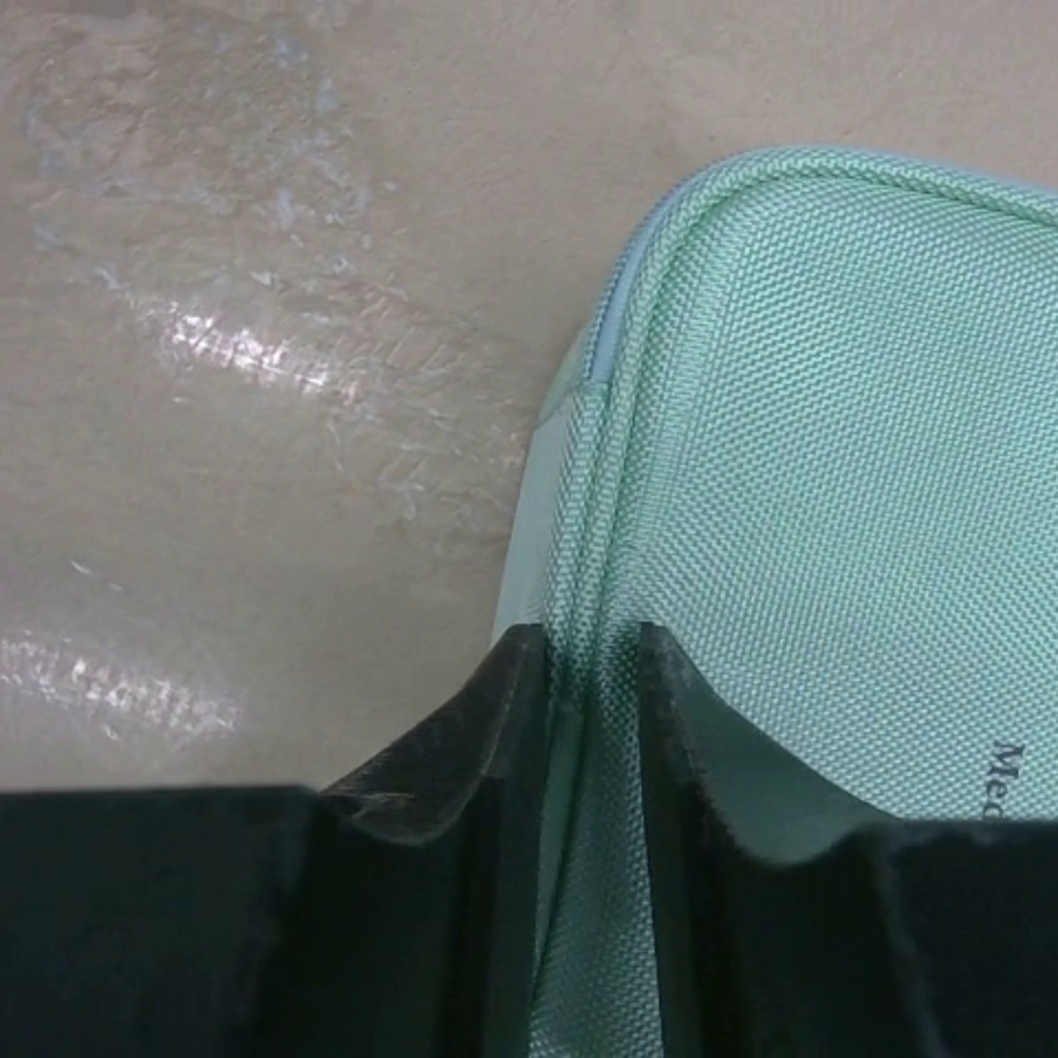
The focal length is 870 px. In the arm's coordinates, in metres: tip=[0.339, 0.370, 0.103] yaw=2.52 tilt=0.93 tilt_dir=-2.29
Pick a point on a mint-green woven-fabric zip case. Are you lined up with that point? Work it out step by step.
Mint-green woven-fabric zip case: at (924, 439)
Spot straight below the gripper: (593, 647)
Gap right in the image ≈ 0.058 m
Gap up in the image ≈ 0.036 m
Image right, in the arm's axes = (cos(yaw), sin(yaw)) = (cos(2.52), sin(2.52)) = (-0.813, 0.582)
Image up, in the arm's axes = (-sin(yaw), cos(yaw)) = (-0.582, -0.813)
Move = gap right × image right + gap up × image up = 0.058 × (-0.813, 0.582) + 0.036 × (-0.582, -0.813) = (-0.068, 0.004) m
New position = tip + move = (0.339, 0.370) + (-0.068, 0.004) = (0.271, 0.374) m
Distance to move = √((-0.068)² + 0.004²) = 0.068 m
Lined up (within 0.02 m)? 0.068 ≥ 0.02, so no
